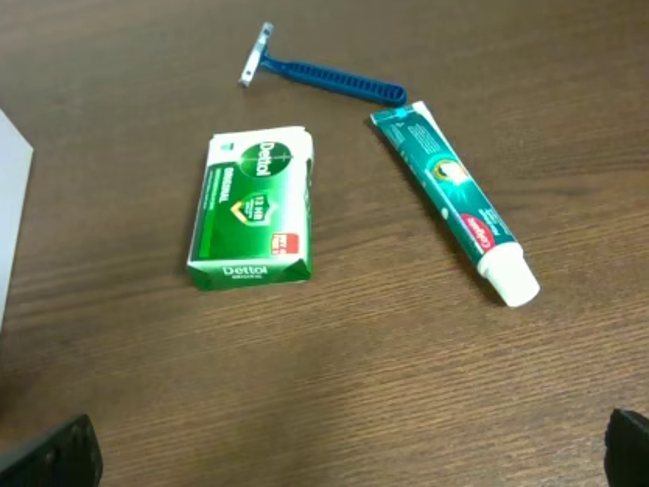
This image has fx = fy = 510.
Working left-to-right across the frame, which of the toothpaste tube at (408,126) and the green packet at (248,251) gets handled last, the toothpaste tube or the green packet at (248,251)?
[1] the green packet
[2] the toothpaste tube
2
Suppose an object were set at the exact midpoint of the green packet at (248,251) and the toothpaste tube. Would it show up left of the green packet at (248,251) in the image?
[1] no
[2] yes
1
After turning the picture upside down, would the green packet at (248,251) end up nearer the bottom edge than the toothpaste tube?
[1] yes
[2] no
2
